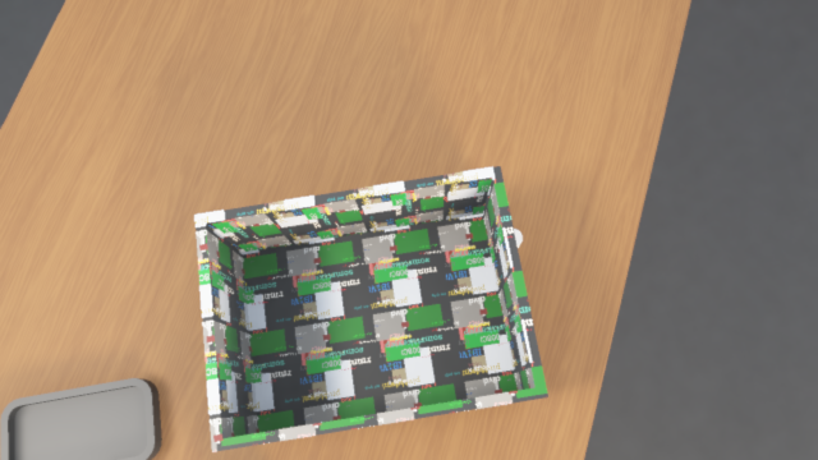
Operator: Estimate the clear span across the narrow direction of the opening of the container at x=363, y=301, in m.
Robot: 0.179
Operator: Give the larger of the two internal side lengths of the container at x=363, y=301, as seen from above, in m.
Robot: 0.249
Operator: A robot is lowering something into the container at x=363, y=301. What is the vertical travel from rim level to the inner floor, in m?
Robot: 0.112
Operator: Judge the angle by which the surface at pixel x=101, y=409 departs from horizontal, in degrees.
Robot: 0
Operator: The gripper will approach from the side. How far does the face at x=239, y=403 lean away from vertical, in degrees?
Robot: 0
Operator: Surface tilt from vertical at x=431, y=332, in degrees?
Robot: 90
